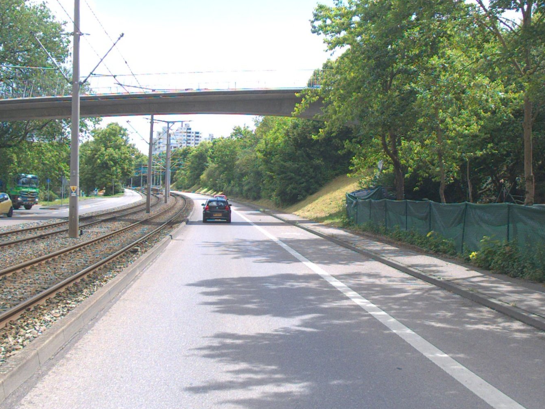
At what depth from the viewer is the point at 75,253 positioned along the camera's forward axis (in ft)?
63.1

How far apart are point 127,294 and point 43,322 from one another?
2.71m

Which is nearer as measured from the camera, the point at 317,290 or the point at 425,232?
the point at 317,290

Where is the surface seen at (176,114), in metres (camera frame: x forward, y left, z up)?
(41.39, 6.06, 5.40)

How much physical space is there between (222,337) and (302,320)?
1.53 m

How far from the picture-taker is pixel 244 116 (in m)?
42.5

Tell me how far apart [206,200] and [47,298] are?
94.2 ft

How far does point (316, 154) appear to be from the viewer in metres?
58.5

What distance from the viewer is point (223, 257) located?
18.1 m

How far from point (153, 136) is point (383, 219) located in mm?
32054

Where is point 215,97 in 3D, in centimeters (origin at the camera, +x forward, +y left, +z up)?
(3970, 347, 617)

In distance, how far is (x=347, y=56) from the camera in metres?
23.3

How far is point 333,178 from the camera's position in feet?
193

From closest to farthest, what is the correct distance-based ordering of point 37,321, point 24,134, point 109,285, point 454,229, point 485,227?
point 37,321 → point 109,285 → point 485,227 → point 454,229 → point 24,134

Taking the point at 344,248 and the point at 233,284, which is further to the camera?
the point at 344,248

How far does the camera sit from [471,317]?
9.23 metres

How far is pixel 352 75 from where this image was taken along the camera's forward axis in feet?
76.8

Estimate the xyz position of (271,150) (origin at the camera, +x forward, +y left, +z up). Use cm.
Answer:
(6874, 13, 540)

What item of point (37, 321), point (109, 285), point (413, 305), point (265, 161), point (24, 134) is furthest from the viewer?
point (265, 161)

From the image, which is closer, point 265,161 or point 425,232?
point 425,232

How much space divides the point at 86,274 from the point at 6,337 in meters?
5.50

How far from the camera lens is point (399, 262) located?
16.3 m

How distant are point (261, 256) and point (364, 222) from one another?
445 inches
